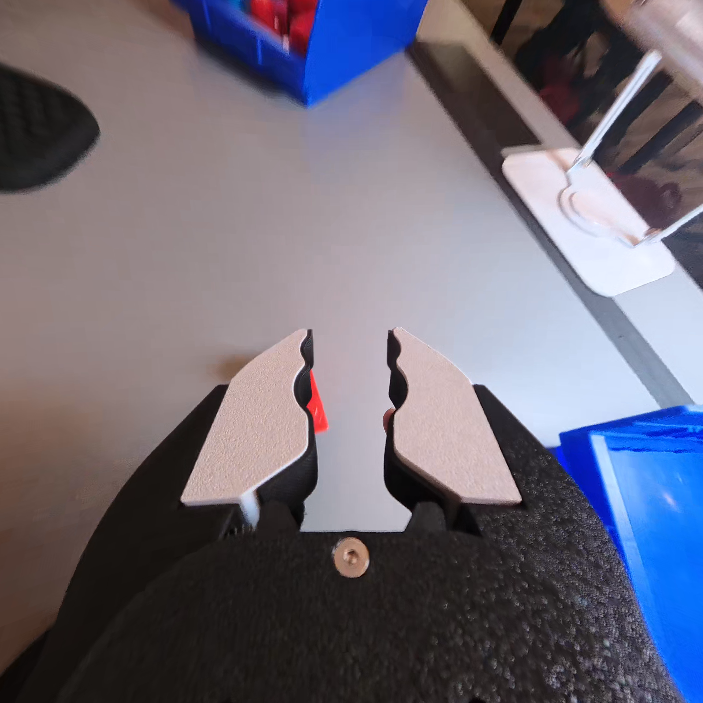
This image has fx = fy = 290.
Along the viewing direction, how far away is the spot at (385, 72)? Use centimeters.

42.7 cm

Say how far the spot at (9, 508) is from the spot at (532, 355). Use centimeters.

41.0 cm

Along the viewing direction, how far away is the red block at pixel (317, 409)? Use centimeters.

21.6 cm

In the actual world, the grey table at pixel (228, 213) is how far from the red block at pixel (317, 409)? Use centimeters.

21.1 cm

